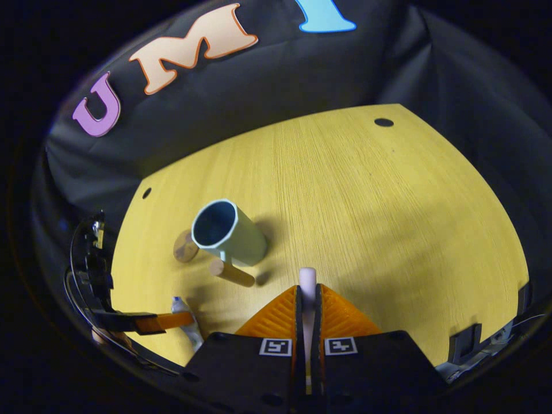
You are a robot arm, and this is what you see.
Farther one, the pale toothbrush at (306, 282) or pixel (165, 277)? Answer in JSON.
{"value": "pixel (165, 277)"}
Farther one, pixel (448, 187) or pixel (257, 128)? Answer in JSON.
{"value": "pixel (257, 128)"}
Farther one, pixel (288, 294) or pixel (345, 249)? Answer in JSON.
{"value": "pixel (345, 249)"}
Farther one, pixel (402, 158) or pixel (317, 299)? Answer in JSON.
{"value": "pixel (402, 158)"}
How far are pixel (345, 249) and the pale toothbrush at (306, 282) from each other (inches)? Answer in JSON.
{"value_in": 5.0}
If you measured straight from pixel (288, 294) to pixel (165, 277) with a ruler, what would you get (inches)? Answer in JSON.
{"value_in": 13.4}
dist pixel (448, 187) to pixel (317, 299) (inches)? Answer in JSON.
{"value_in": 12.5}
